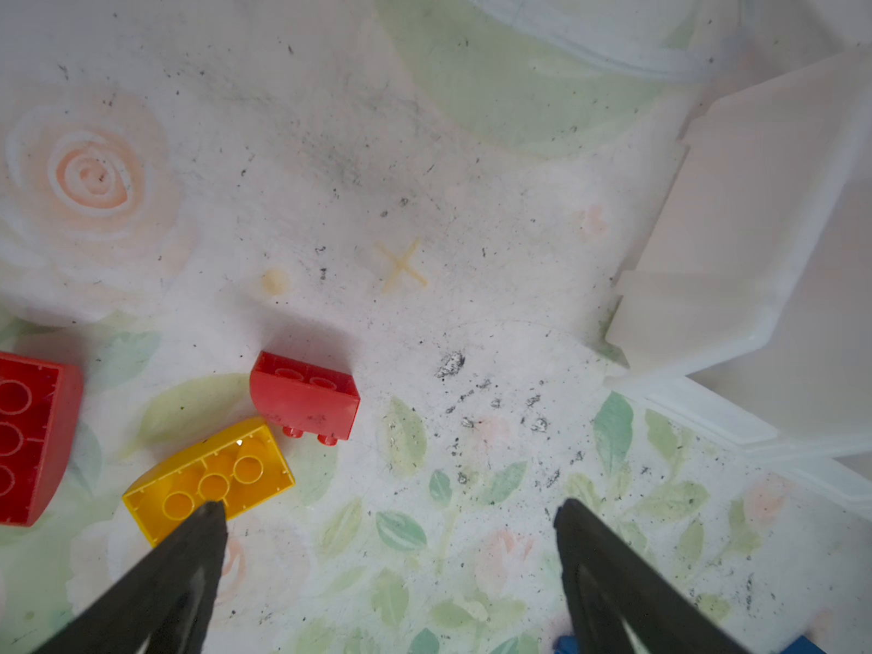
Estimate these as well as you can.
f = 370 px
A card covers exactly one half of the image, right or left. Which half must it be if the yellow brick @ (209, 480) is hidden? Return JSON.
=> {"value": "left"}
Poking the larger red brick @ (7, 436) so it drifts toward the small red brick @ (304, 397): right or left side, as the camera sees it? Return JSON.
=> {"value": "left"}
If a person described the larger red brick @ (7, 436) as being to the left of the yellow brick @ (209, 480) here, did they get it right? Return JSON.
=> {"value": "yes"}
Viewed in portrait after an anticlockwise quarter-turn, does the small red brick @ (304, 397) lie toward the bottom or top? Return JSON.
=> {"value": "bottom"}
